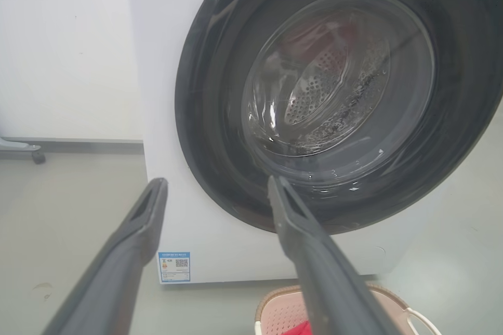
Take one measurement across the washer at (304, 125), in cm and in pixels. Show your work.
True size ~ 48.9 cm
Endpoints: (145, 125), (486, 125)
Size in pixels = 486 - 145 = 341 px
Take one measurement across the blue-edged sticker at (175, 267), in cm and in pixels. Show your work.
True size ~ 6.7 cm
Endpoints: (159, 267), (190, 267)
Size in pixels = 190 - 159 = 31 px
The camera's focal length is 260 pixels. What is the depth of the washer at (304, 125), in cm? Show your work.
Depth = focal length * true size / size in pixels = 260 * 48.9 / 341 = 37.3 cm
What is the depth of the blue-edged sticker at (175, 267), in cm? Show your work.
Depth = focal length * true size / size in pixels = 260 * 6.7 / 31 = 56.2 cm
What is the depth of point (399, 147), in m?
0.419
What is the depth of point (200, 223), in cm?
50.2
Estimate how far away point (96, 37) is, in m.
0.902
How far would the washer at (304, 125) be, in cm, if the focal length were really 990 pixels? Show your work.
Depth = focal length * true size / size in pixels = 990 * 48.9 / 341 = 142.0 cm
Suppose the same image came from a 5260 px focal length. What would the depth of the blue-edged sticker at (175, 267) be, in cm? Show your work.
Depth = focal length * true size / size in pixels = 5260 * 6.7 / 31 = 1136.8 cm
